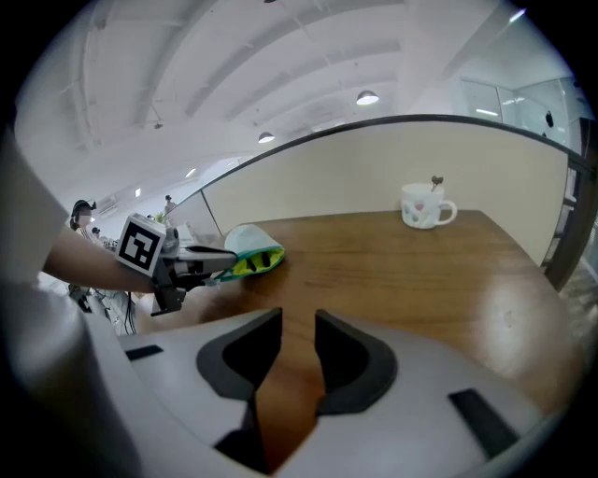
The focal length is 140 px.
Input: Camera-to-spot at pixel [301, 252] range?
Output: 32.5 cm
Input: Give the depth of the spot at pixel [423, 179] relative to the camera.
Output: 30.7 cm
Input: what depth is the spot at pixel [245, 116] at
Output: 348.8 cm
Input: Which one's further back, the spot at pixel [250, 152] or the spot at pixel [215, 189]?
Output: the spot at pixel [250, 152]
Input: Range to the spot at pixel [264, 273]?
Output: 29.0 cm
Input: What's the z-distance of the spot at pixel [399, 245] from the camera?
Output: 25.0 cm
